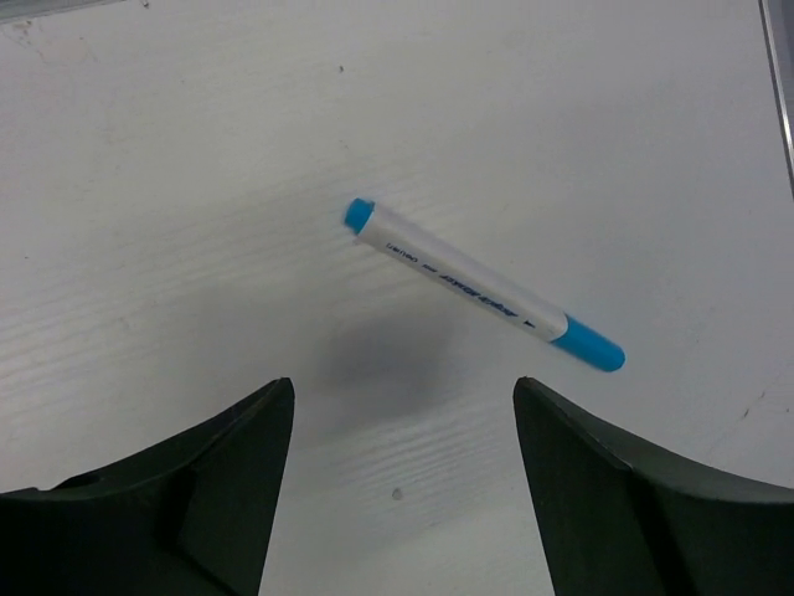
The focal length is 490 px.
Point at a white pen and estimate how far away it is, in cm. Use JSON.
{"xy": [379, 226], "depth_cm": 17.4}
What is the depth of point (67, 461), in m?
0.162
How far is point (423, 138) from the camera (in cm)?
17.8
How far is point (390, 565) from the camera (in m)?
0.191
